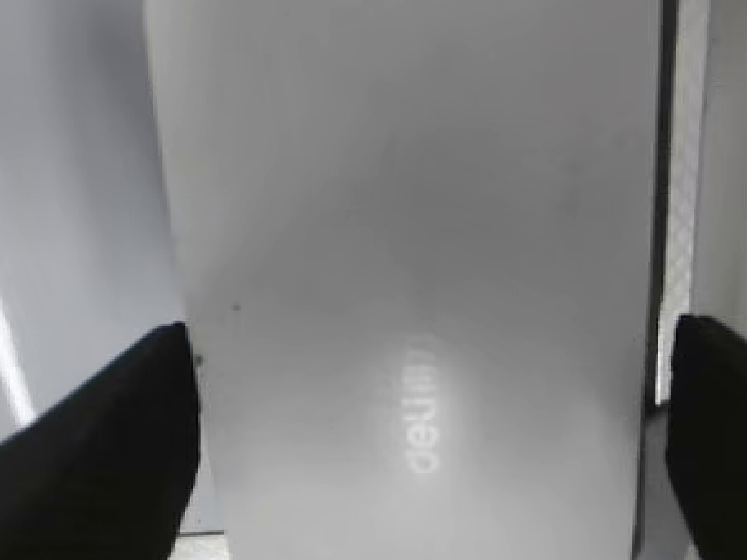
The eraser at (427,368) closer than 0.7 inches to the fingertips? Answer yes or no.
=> yes
